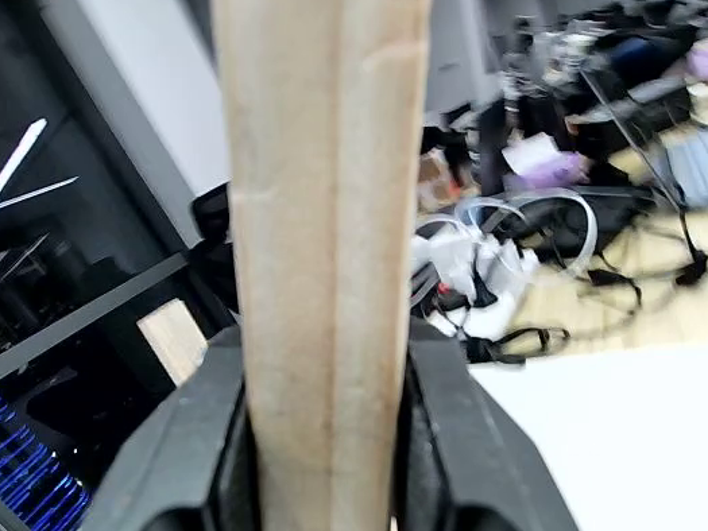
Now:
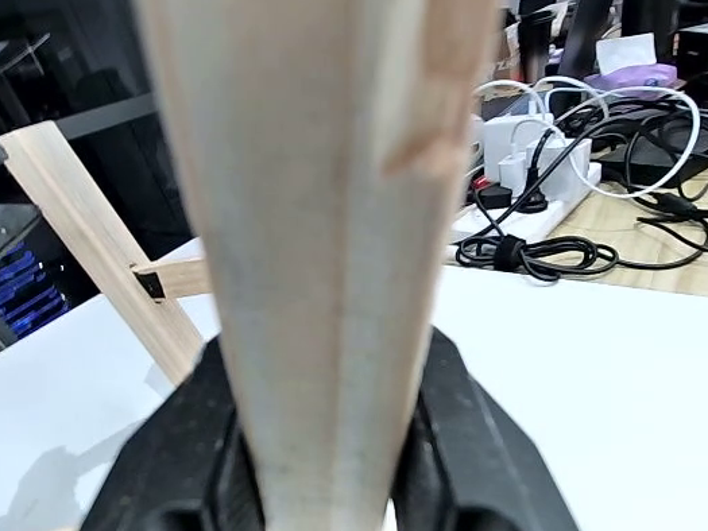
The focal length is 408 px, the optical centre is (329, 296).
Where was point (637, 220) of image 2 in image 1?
[577, 297]
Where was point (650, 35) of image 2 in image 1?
[545, 136]
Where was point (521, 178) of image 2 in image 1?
[469, 284]
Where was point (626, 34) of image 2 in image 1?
[527, 136]
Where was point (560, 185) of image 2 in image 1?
[503, 281]
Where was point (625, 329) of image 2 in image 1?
[589, 401]
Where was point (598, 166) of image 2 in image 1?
[532, 254]
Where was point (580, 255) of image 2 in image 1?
[538, 341]
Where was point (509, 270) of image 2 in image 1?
[482, 361]
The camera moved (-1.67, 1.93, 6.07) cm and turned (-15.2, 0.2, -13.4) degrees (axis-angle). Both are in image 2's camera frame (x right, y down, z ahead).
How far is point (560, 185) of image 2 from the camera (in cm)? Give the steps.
In image 1: (503, 281)
Lens distortion: small
With the camera's turn undone = (503, 281) rotated by (15.2, -0.2, 13.4) degrees = (519, 213)
Shift in x = 519 - 560 = -41 px
Pixels from centre = 519 - 329 = 190 px
Depth = (focal length × move right - pixels from centre × move ahead) / shift = (408 × (-1.67) - 190 × 6.07) / (-41) = (-681.36 - 1153.3) / (-41) = -1834.66 / (-41) = 44.7 cm
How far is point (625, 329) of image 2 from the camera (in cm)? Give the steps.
In image 1: (589, 401)
Lens distortion: small
With the camera's turn undone = (589, 401) rotated by (15.2, -0.2, 13.4) degrees = (557, 345)
Shift in x = 557 - 625 = -68 px
Pixels from centre = 557 - 329 = 228 px
Depth = (focal length × move right - pixels from centre × move ahead) / shift = (408 × (-1.67) - 228 × 6.07) / (-68) = (-681.36 - 1383.96) / (-68) = -2065.32 / (-68) = 30.4 cm
